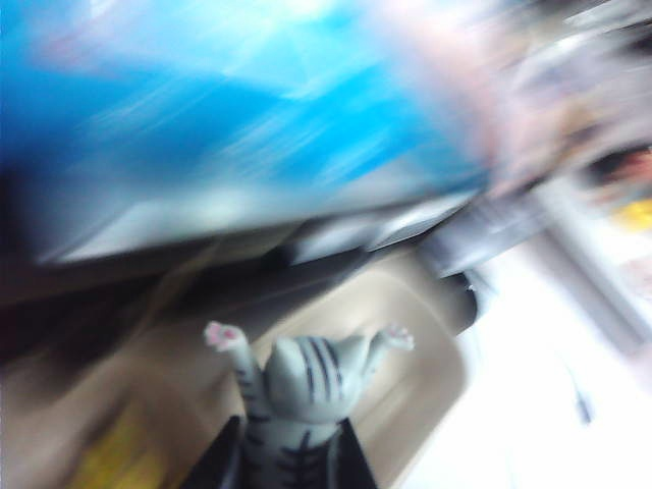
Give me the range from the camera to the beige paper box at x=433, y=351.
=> 14.1 in.
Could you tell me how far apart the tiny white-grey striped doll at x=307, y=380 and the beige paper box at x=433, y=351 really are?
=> 11.2 in.
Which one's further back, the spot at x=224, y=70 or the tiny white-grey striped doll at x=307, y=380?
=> The spot at x=224, y=70.
